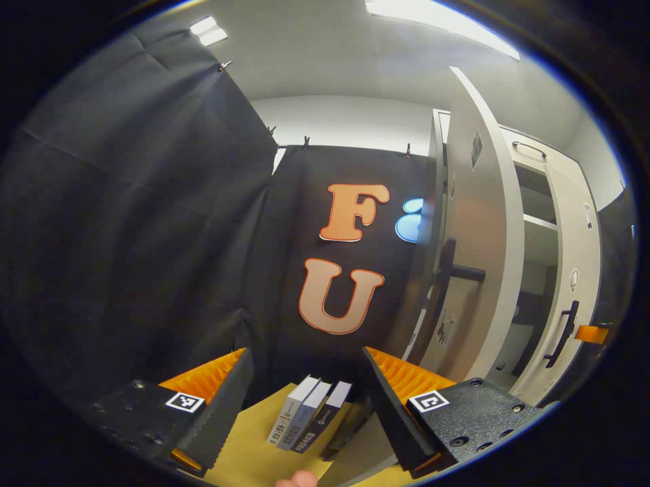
1. What is the true 3D distance from the spot at pixel (443, 107) to the spot at pixel (195, 269) (centimeters)? Don't use digits.
Two hundred twenty-seven centimetres.
2. Tell me how far into the scene the spot at pixel (307, 361) sits, measured from the camera. Use centimeters. Don't use digits.
Sixty-nine centimetres.
3. Can you tell me which is farther away, the spot at pixel (336, 407) or the spot at pixel (195, 269)?
The spot at pixel (195, 269).
4. Please report the distance between the lens and the spot at pixel (376, 211). Use centimeters. Don't use digits.
Eighty-two centimetres.
5. Camera-to-spot at pixel (358, 321) range (centimeters)? Don't use digits.
Seventy centimetres.
6. I wonder if the spot at pixel (443, 107) is further away from the camera than the spot at pixel (160, 207). Reply YES or NO.
YES.
7. Measure the straight-line distance from the spot at pixel (376, 211) to the spot at pixel (307, 361). Use centimeters. Don't use digits.
Seventy centimetres.
